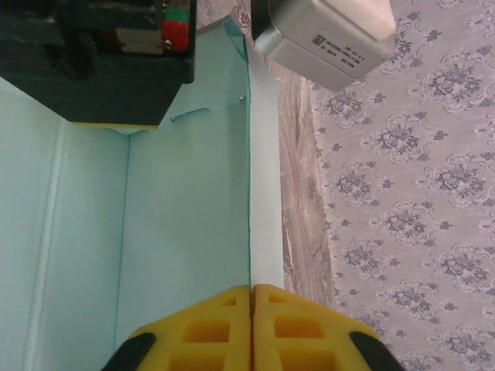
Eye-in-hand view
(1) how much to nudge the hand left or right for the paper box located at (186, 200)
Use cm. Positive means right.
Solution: -3.3
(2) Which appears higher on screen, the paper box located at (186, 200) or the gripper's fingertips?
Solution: the paper box located at (186, 200)
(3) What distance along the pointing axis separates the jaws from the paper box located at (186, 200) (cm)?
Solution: 7.0
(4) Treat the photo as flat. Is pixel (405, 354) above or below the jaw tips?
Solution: below
